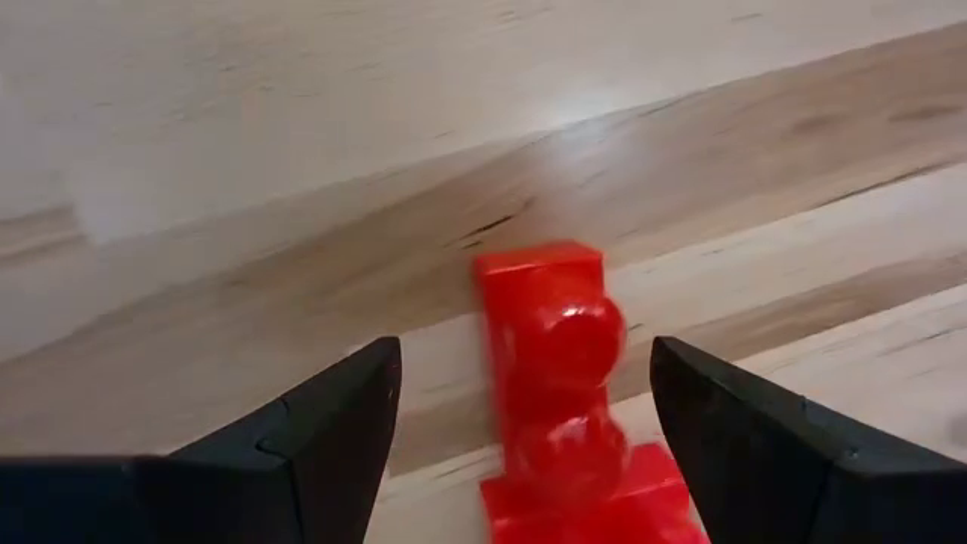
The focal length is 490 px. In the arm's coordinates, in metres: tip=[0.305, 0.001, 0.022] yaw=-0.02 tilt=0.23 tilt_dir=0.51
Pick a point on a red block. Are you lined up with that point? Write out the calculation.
Red block: at (561, 395)
Where the gripper would land: (524, 351)
Gap right in the image ≈ 0.010 m
Gap up in the image ≈ -0.013 m
Image right, in the arm's axes = (cos(yaw), sin(yaw)) = (cos(-0.02), sin(-0.02)) = (1.000, -0.020)
Image up, in the arm's axes = (-sin(yaw), cos(yaw)) = (0.020, 1.000)
Move = gap right * image right + gap up * image up = 0.010 * (1.000, -0.020) + (-0.013) * (0.020, 1.000) = (0.010, -0.013) m
New position = tip + move = (0.305, 0.001) + (0.010, -0.013) = (0.315, -0.012) m
Length of the move = sqrt(0.010^2 + (-0.013)^2) = 0.016 m
Lined up (within 0.02 m)? 0.016 < 0.02, so yes
